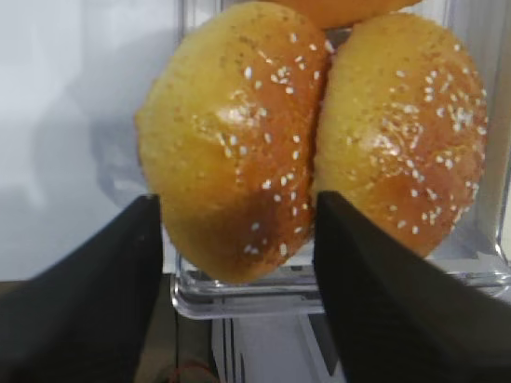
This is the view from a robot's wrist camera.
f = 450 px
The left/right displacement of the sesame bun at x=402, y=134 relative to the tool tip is 0.049 m right.
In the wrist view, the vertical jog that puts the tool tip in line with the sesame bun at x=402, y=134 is 0.023 m up.
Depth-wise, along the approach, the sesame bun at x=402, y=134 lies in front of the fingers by 0.023 m.
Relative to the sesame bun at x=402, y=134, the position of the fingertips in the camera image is lower.
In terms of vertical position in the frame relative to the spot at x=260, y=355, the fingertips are further up.
